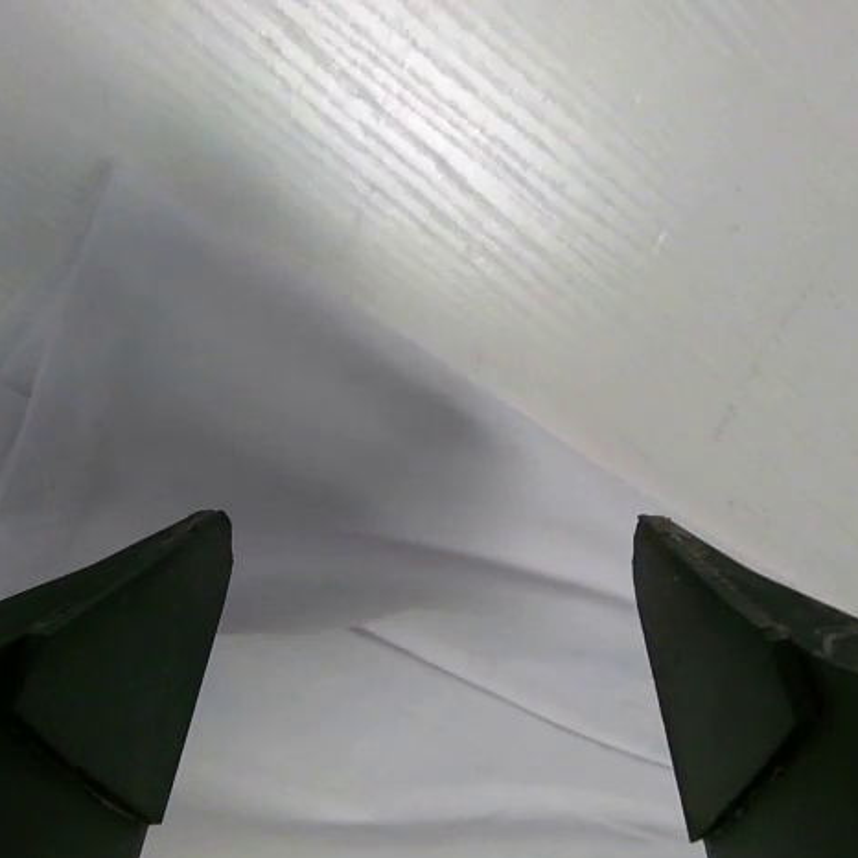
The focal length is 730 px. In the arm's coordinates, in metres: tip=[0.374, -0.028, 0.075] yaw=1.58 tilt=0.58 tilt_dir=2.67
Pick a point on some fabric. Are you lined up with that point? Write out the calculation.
Fabric: at (428, 704)
Going straight down, the gripper lands at: (372, 430)
Gap right in the picture ≈ 0.015 m
Gap up in the picture ≈ -0.103 m
Picture right, in the arm's axes = (cos(yaw), sin(yaw)) = (cos(1.58), sin(1.58)) = (-0.009, 1.000)
Picture up, in the arm's axes = (-sin(yaw), cos(yaw)) = (-1.000, -0.009)
Move = gap right * picture right + gap up * picture up = 0.015 * (-0.009, 1.000) + (-0.103) * (-1.000, -0.009) = (0.103, 0.016) m
Goal = tip + move = (0.374, -0.028) + (0.103, 0.016) = (0.477, -0.012) m
Length of the move = sqrt(0.103^2 + 0.016^2) = 0.104 m
Lined up (within 0.02 m)? 0.104 >= 0.02, so no
